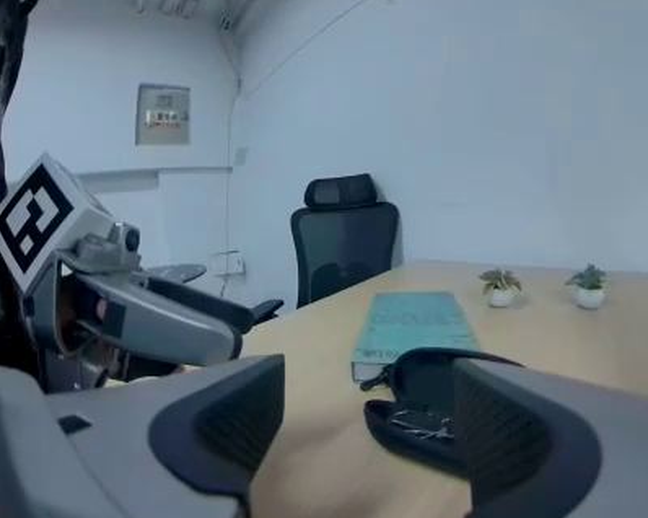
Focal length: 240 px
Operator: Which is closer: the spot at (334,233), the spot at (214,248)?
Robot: The spot at (334,233)
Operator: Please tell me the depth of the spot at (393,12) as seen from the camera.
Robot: About 81 cm
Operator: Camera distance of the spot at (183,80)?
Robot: About 181 cm
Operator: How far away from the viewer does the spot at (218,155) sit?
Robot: About 216 cm
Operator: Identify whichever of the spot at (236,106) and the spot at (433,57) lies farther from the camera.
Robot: The spot at (236,106)
